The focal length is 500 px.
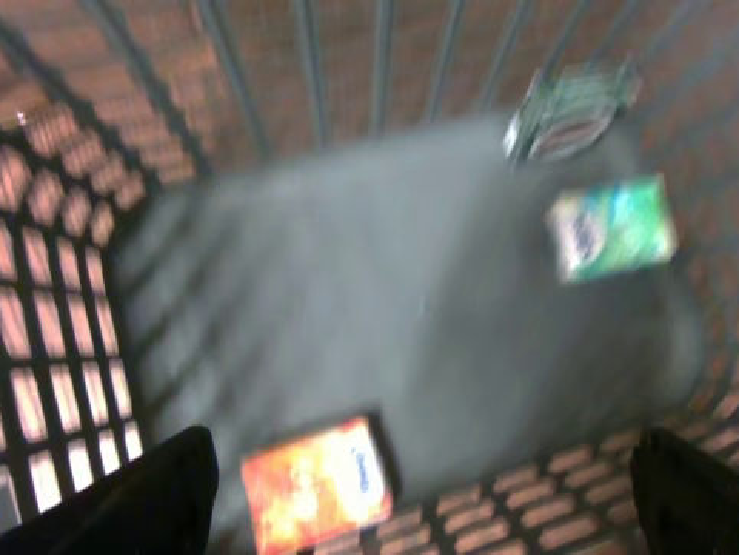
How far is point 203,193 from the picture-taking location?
329mm

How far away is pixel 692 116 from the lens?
0.940 feet

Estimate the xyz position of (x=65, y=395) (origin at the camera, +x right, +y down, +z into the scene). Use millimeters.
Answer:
(-140, 55, 245)

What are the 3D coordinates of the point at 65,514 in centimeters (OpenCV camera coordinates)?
(-3.9, 3.1, 6.9)

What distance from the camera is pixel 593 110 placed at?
0.29 meters

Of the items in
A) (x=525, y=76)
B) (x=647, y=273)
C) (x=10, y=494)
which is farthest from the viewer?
(x=647, y=273)

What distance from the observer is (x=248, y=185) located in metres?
0.33

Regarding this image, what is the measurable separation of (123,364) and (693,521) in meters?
0.30

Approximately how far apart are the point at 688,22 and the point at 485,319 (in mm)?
209

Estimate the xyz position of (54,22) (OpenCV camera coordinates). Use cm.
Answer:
(-11.0, -8.9, 18.6)

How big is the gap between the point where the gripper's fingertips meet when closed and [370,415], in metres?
0.23

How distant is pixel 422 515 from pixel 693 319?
0.731ft

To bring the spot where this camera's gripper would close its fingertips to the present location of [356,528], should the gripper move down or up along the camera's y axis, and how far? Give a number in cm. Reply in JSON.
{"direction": "down", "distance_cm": 10.6}

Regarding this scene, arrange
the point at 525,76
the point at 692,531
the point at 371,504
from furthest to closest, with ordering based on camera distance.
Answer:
the point at 525,76 → the point at 371,504 → the point at 692,531

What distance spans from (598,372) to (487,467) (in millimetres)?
98

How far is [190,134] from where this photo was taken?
274 mm

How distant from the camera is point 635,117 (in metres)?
0.33

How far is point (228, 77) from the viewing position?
9.40 inches

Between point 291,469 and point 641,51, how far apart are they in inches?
12.84

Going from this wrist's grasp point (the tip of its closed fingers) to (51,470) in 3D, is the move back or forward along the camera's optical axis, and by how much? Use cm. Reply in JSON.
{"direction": "forward", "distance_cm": 12.9}

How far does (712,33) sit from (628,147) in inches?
3.92

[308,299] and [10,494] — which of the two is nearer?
[10,494]

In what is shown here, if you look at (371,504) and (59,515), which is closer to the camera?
(59,515)

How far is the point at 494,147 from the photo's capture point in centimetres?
34.5

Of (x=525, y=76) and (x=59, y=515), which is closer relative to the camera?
(x=59, y=515)

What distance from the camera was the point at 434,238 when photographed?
33.3cm

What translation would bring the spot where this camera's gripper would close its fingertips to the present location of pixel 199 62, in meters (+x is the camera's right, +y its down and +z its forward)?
(-0.082, -0.127, 0.129)
